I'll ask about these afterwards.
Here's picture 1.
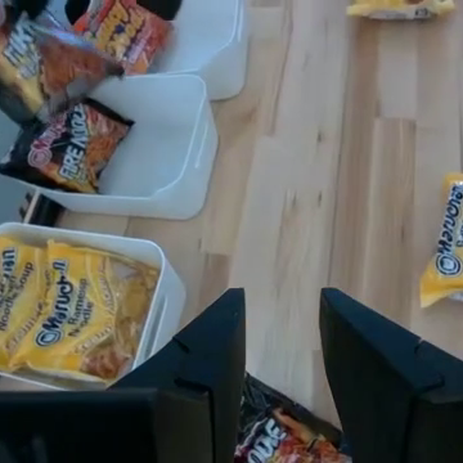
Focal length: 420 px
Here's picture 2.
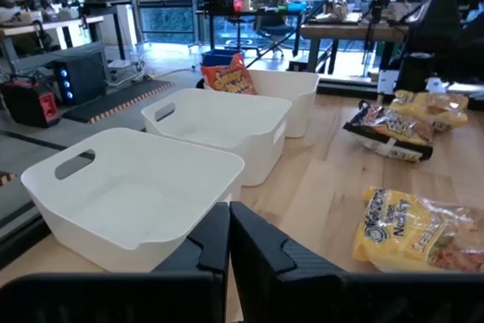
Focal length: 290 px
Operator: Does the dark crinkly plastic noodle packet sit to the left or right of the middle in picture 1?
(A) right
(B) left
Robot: B
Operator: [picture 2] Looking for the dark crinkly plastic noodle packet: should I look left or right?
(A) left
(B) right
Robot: B
